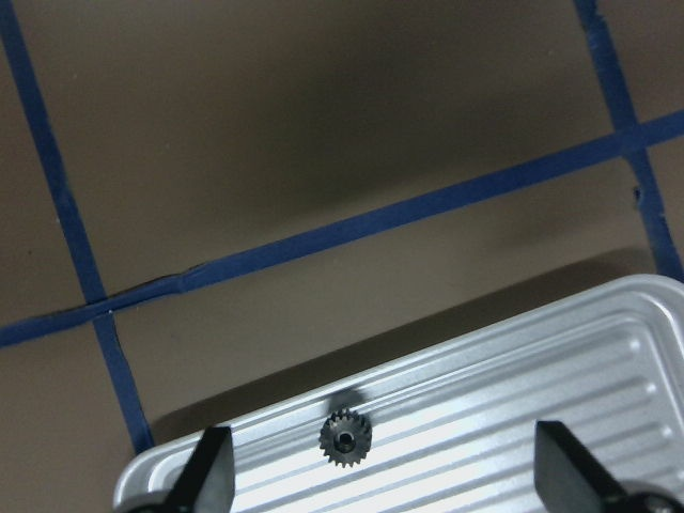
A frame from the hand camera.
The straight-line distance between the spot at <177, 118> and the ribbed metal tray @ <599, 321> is 7.8 in.
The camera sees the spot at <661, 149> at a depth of 7.9 in.
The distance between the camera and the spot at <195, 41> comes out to 8.5 in.
